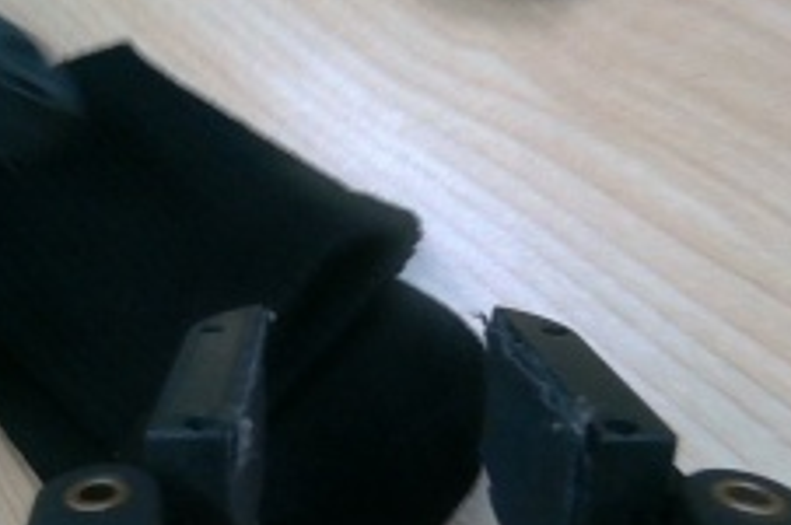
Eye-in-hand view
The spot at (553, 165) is 0mm above the tabletop.
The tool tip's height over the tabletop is 37mm.
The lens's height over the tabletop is 141mm.
